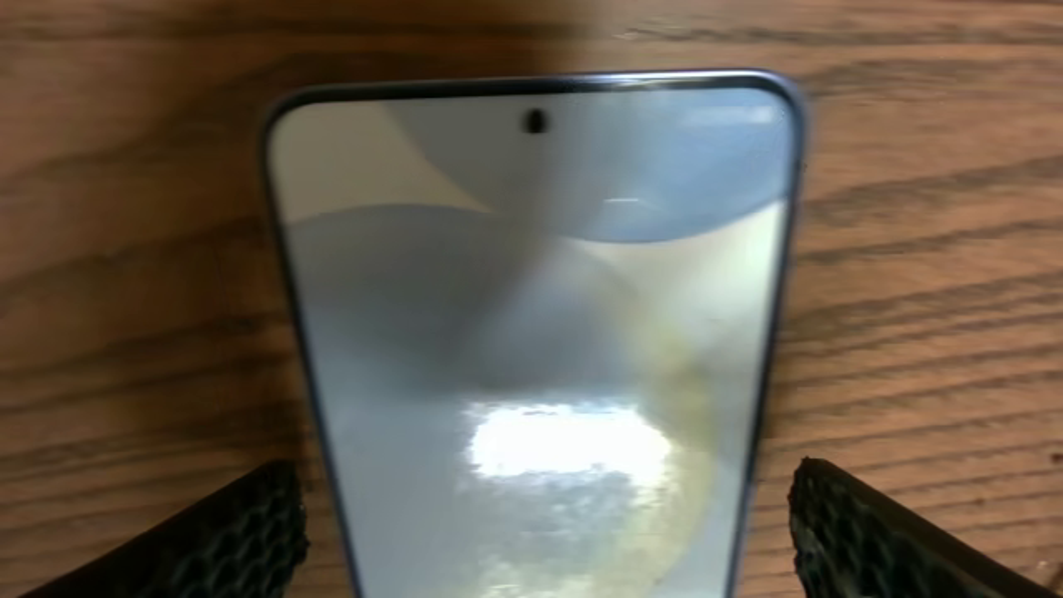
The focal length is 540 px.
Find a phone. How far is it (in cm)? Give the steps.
Pixel: (533, 223)
Opposite edges: (299, 334), (771, 334)
Span in pixels = 771 - 299 = 472 px
Actual span ≈ 8.2 cm
Depth = focal length · actual span / span in pixels = 540 · 8.2 / 472 = 9.4 cm
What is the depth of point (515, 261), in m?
0.088
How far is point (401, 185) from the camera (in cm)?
8.3
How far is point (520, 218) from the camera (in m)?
0.086
